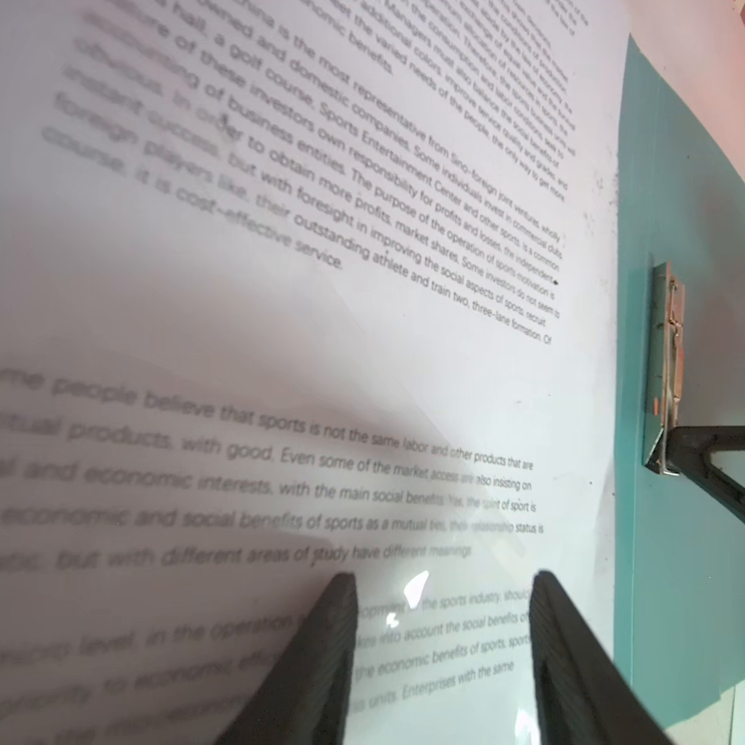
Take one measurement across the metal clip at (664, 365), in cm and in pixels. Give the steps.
True size: about 9.6 cm
Edge pixels: (660, 473), (669, 263)
Apparent size = sqrt((669 - 660)^2 + (473 - 263)^2) = 210 px
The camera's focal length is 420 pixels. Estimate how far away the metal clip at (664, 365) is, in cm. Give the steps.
Distance = focal length * true size / apparent size = 420 * 9.6 / 210 = 19.2 cm
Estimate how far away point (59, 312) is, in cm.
6.7
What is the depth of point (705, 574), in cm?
22.9
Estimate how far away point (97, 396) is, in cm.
6.9
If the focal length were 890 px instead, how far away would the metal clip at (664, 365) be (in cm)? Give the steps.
Distance = focal length * true size / apparent size = 890 * 9.6 / 210 = 40.7 cm
